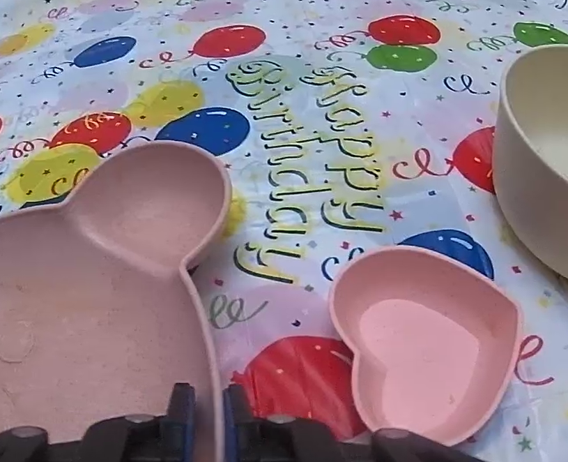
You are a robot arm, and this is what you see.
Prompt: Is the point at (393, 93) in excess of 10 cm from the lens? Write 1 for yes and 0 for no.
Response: 1

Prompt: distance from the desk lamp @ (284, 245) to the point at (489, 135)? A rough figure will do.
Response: not found

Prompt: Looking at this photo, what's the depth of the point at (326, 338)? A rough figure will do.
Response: 19 cm

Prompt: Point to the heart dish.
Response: (425, 340)

